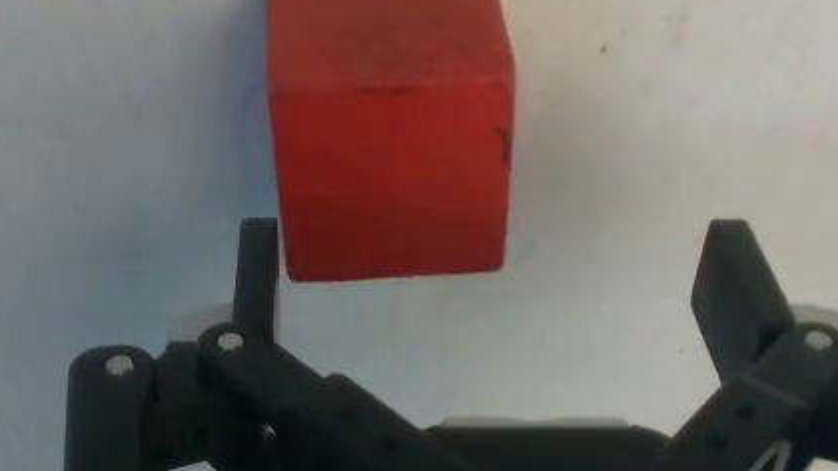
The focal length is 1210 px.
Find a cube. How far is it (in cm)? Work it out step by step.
Position in the image: (388, 50)
Edge pixels: (272, 124), (513, 112)
Size in the image = √((513 − 272)² + (124 − 112)²) = 241 px
Actual size ≈ 4.7 cm
Distance = focal length × actual size / size in the image = 1210 × 4.7 / 241 = 23.6 cm
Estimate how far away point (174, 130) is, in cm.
29.6
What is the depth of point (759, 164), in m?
0.312
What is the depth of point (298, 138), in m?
0.239
